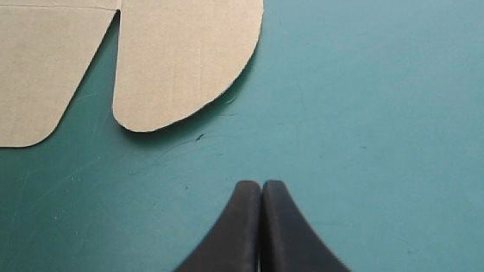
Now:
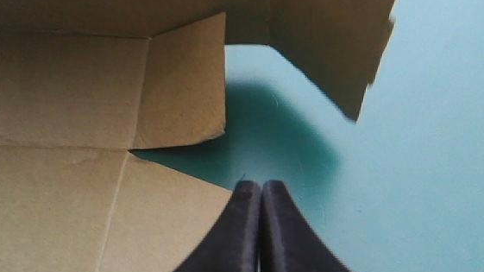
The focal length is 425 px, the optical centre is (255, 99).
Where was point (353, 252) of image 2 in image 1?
[353, 191]
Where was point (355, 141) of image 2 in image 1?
[364, 71]
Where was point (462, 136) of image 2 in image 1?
out of view
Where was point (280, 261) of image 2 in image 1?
on the gripper
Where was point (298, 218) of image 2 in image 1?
on the gripper
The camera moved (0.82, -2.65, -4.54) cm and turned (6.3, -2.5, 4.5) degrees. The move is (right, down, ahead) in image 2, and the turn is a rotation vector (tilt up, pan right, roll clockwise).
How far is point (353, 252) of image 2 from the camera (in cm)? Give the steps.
Same point in image 1: (353, 191)
Lens distortion: small
With the camera's turn undone = (353, 191) rotated by (-6.3, 2.5, -4.5) degrees = (385, 233)
Shift in x = 385 − 353 = 32 px
Pixels from centre = 385 − 255 = 130 px
Depth = (focal length × move right − pixels from centre × move ahead) / shift = (425 × 0.82 − 130 × (-4.54)) / 32 = (348.5 − (-590.2)) / 32 = 938.7 / 32 = 29.3 cm
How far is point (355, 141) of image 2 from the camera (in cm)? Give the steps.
Same point in image 1: (364, 71)
Lens distortion: small
With the camera's turn undone = (364, 71) rotated by (-6.3, 2.5, -4.5) degrees = (383, 108)
Shift in y = 108 − 141 = -33 px
Pixels from centre = 108 − 99 = 9 px
Depth = (focal length × move down − pixels from centre × move ahead) / shift = (425 × (-2.65) − 9 × (-4.54)) / (-33) = (-1126.25 − (-40.86)) / (-33) = -1085.39 / (-33) = 32.9 cm
